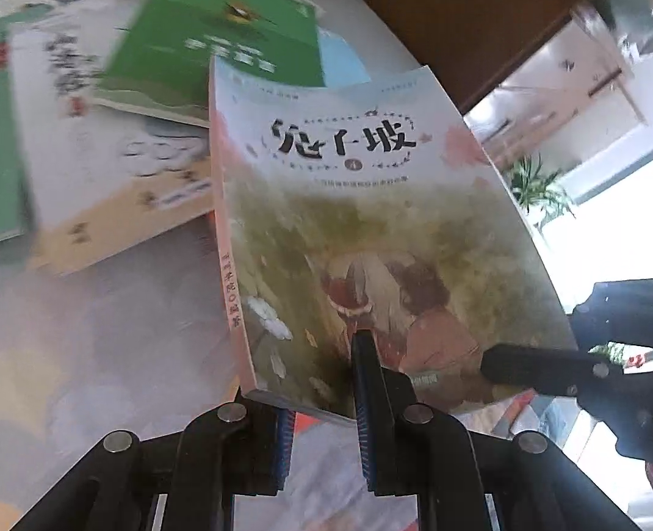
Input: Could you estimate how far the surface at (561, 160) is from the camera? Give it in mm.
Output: 1379 mm from the camera.
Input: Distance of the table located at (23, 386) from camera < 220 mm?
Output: yep
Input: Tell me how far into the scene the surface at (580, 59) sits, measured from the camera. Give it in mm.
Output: That's 442 mm.
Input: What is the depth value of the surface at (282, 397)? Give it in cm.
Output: 8.6 cm or so.
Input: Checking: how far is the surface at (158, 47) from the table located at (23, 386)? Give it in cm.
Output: About 22.4 cm, straight-line.
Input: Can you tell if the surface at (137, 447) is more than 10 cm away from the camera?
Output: nope
